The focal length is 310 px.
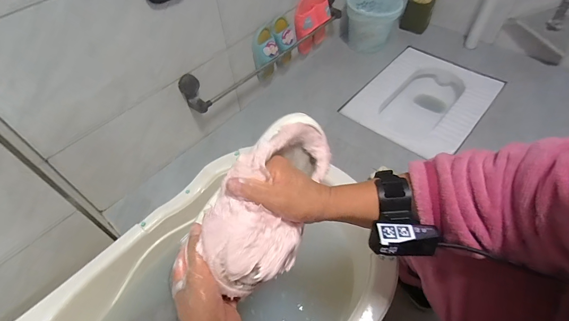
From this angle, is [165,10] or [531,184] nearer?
[531,184]

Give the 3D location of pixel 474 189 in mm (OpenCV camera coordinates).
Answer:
(199, 30, 324)

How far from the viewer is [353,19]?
1.257m

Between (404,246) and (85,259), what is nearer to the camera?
(404,246)

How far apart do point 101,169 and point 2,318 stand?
38.7 centimetres

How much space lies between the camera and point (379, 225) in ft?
1.081

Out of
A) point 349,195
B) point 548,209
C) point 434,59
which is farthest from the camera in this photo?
point 434,59

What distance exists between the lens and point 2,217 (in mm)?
557

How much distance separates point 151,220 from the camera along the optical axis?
2.270ft

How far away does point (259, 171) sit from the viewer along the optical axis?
333 millimetres

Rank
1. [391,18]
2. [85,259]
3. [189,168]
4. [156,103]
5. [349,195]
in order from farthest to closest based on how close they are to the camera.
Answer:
[391,18], [189,168], [156,103], [85,259], [349,195]

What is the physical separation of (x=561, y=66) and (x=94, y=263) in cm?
173.9

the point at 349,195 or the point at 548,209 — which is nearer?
the point at 548,209

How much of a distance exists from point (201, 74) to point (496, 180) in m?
0.839

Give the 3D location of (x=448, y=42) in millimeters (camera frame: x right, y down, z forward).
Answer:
(750, -541, 1411)

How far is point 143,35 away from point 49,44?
195 millimetres

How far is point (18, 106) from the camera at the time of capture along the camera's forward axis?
64.8cm

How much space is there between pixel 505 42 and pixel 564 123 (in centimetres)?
39.7

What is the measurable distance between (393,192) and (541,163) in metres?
0.136

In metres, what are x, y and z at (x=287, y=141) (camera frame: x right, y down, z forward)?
(0.004, -0.024, 0.379)

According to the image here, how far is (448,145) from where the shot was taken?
108.4cm

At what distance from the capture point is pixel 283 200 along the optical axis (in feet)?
1.067

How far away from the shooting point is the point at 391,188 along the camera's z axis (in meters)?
0.351
